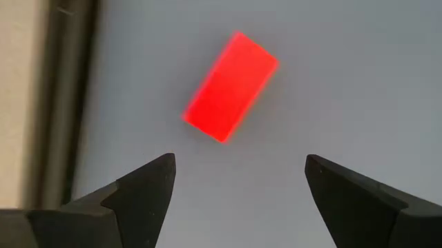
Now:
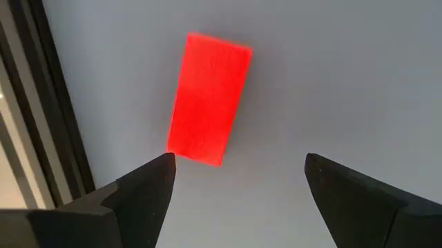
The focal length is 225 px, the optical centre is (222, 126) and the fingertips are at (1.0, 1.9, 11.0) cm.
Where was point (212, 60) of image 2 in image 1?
[245, 60]
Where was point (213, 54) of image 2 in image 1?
[247, 54]
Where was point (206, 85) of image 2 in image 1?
[234, 79]
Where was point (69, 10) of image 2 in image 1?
out of view
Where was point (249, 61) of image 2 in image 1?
[273, 67]
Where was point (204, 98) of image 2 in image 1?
[228, 88]
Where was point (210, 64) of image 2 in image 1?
[243, 62]
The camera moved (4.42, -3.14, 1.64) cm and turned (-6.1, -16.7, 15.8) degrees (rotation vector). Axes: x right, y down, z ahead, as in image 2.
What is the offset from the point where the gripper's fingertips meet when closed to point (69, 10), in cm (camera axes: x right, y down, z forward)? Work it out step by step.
Same point in image 1: out of view, so can't triangulate
Estimated depth ≈ 11.8 cm
Right of the camera ≈ -8.2 cm
Down from the camera ≈ -6.2 cm
Offset = (right, down, depth) - fingertips = (-8.2, -6.2, 11.8) - (1.0, 1.9, 11.0) = (-9.2, -8.1, 0.8) cm
Would the fingertips close on that exact spot? no
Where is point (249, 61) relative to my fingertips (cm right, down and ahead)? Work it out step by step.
Same point in image 1: (273, 67)
Lens distortion: small
Without the rotation = (273, 67) rotated by (6.1, 16.7, -15.8) degrees = (326, 9)
Parallax in x = 326 - 249 = 77 px
Pixels from centre = 326 - 222 = 104 px
Depth = (focal length * move right - pixels from centre * move ahead) / parallax = (225 * 4.42 - 104 * 1.64) / 77 = (994.5 - 170.56) / 77 = 823.94 / 77 = 10.7 cm
Right of the camera = (x - centre x) * depth / focal length = (249 - 222) * 10.7 / 225 = 1.3 cm
Down from the camera = (y - centre y) * depth / focal length = (61 - 126) * 10.7 / 225 = -3.1 cm
Offset = (right, down, depth) - fingertips = (1.3, -3.1, 10.7) - (1.0, 1.9, 11.0) = (0.3, -5.0, -0.3) cm
Would the fingertips close on that exact spot? no
